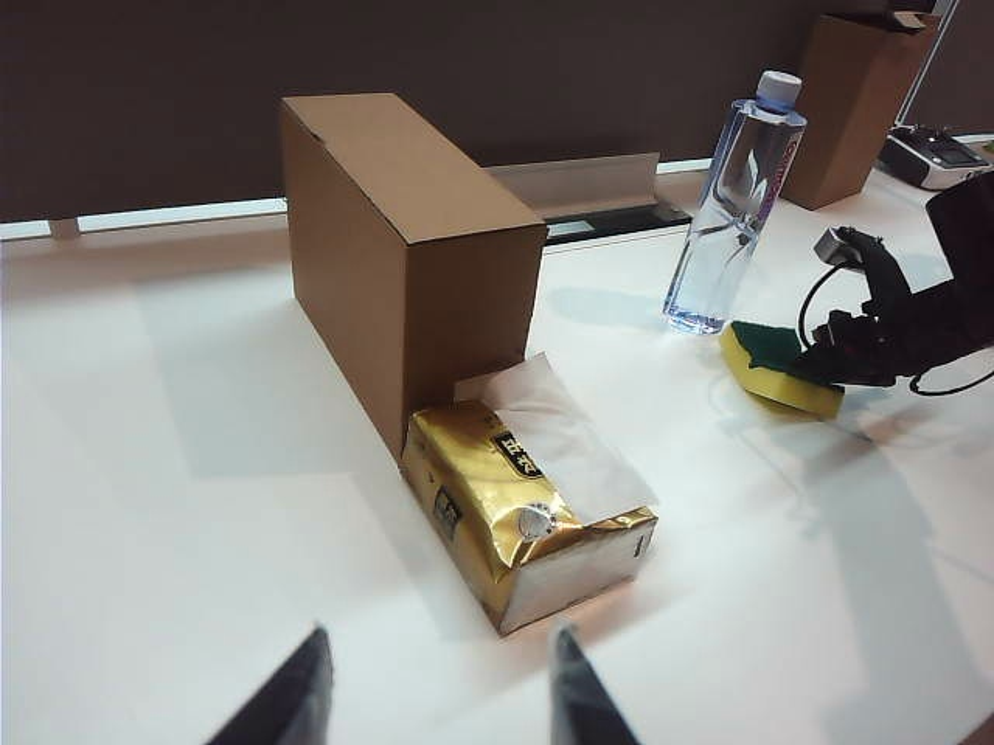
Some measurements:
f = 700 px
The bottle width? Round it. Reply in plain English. Best guess: 6 cm.
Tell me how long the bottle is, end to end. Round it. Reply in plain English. Maybe 23 cm.
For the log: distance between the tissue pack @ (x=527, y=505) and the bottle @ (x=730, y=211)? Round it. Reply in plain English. Estimated: 36 cm.
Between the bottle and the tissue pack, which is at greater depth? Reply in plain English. I think the bottle.
